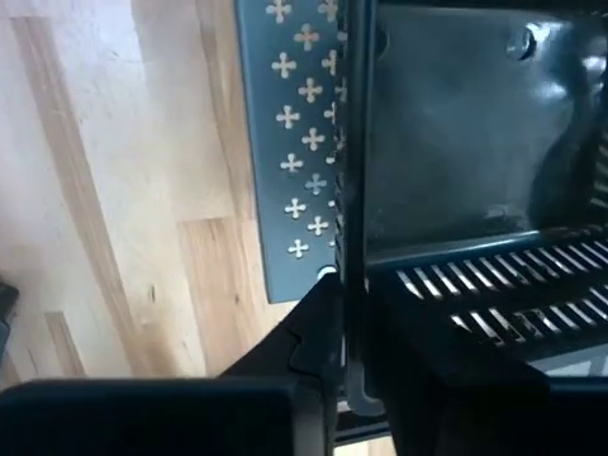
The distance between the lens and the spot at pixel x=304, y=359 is 0.063 m.
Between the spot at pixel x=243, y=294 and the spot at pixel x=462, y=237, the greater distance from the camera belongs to the spot at pixel x=243, y=294.
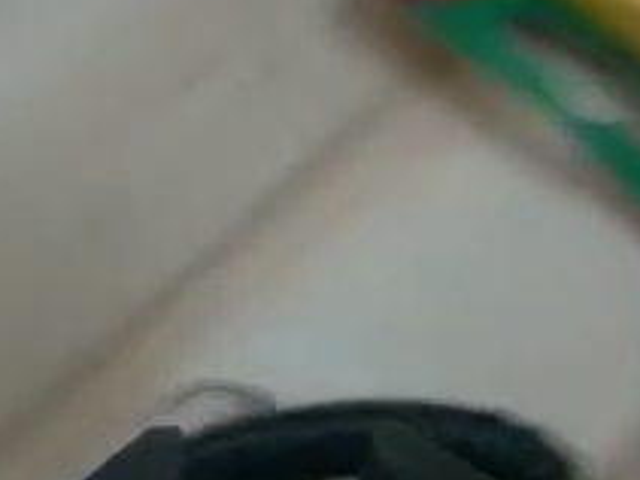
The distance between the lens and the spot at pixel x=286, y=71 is 0.136 m.
